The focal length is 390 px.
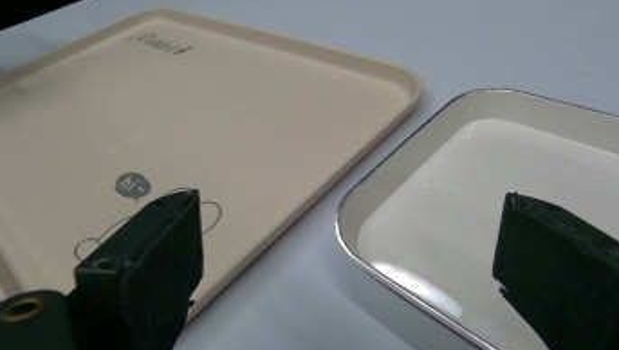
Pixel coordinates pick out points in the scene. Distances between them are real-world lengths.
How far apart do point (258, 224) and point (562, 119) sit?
182 mm

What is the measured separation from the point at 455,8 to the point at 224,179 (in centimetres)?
28.2

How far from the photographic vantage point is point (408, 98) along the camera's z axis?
268mm

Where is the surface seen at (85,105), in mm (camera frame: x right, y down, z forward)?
(-197, -61, 345)

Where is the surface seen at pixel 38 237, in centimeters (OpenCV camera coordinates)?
(-16.2, 3.7, 23.2)

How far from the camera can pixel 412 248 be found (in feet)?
0.61

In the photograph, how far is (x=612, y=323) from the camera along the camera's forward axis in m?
0.06

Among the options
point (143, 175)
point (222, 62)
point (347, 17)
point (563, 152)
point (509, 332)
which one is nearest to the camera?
point (509, 332)

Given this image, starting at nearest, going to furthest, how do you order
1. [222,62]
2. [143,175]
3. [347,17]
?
[143,175] < [222,62] < [347,17]

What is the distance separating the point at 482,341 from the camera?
0.459ft

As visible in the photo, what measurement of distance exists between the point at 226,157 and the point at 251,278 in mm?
96

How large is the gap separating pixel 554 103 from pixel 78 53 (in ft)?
1.50

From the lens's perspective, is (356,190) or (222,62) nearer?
(356,190)

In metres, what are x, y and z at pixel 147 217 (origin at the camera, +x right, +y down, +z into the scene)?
(-0.033, 0.009, 0.080)

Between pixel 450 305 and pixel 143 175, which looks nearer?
pixel 450 305

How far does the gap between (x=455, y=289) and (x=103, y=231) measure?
192 mm

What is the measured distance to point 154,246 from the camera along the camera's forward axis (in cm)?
7.1

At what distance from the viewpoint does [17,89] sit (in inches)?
15.51

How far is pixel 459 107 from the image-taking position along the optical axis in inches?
9.39

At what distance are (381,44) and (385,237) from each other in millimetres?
209

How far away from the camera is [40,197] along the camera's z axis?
260mm

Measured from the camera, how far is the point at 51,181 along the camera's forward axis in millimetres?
271

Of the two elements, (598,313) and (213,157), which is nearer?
(598,313)
